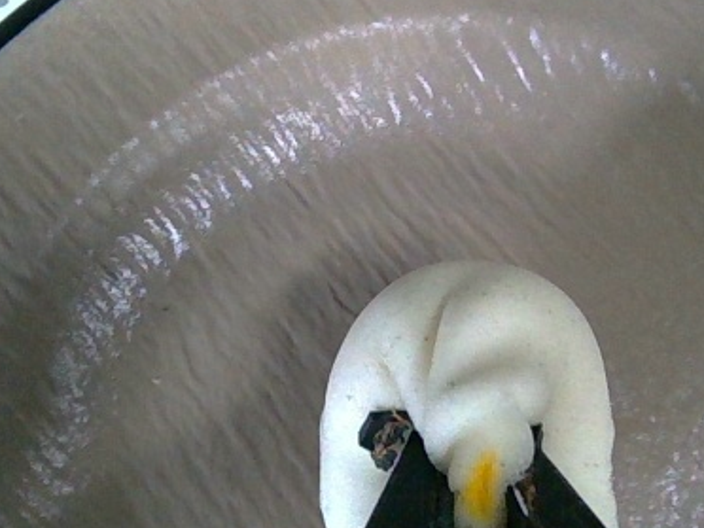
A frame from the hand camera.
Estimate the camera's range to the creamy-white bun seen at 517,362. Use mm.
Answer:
Roughly 90 mm
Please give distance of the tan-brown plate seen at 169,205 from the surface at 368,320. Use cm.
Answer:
Roughly 5.8 cm
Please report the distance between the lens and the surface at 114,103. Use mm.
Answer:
Roughly 141 mm
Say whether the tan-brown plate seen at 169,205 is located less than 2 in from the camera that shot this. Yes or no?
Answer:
No
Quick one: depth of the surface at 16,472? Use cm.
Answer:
Roughly 12.8 cm
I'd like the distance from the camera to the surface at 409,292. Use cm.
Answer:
Roughly 9.9 cm
